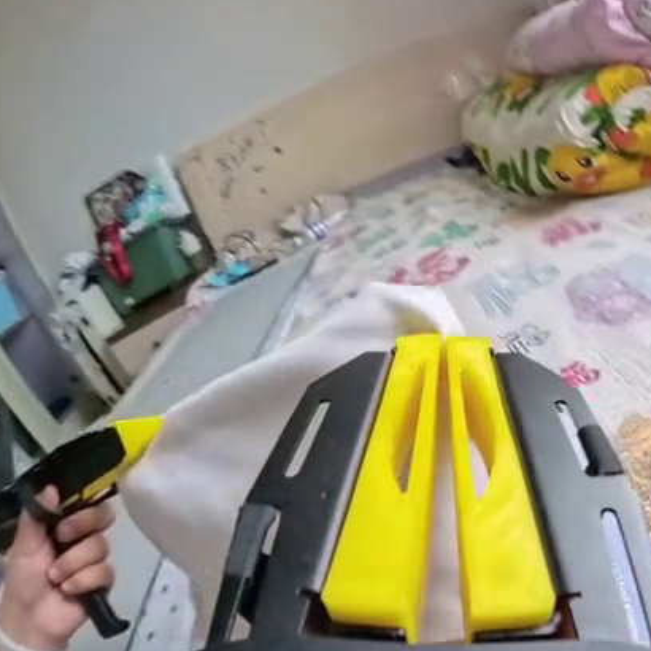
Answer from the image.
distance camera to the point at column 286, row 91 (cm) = 244.1
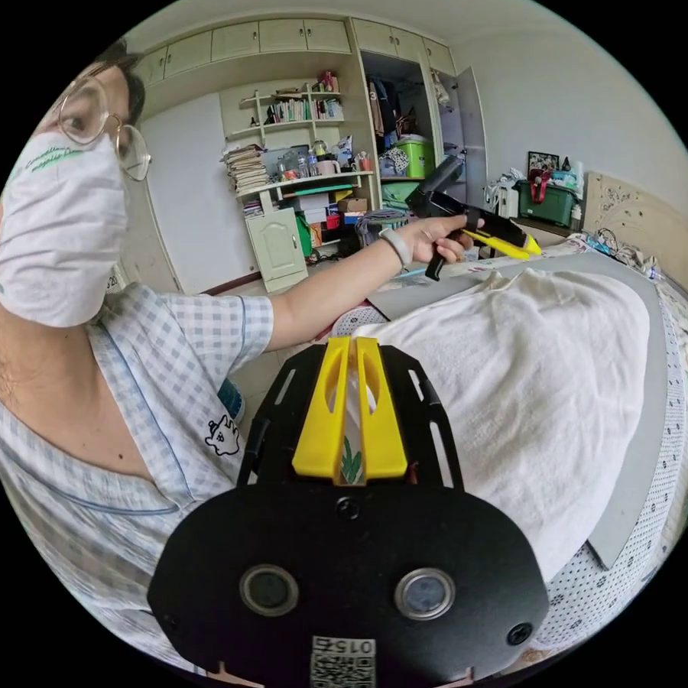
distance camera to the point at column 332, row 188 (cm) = 180.5
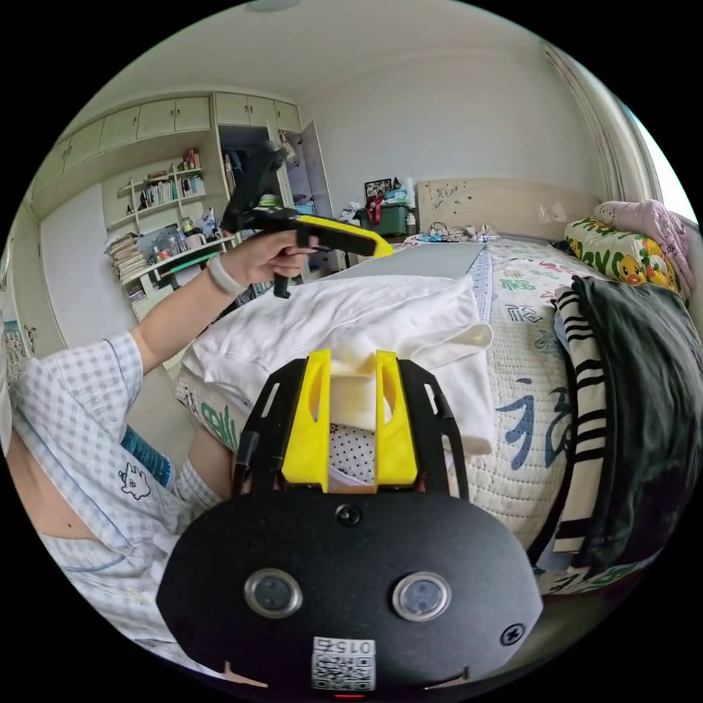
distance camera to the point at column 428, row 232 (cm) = 176.2
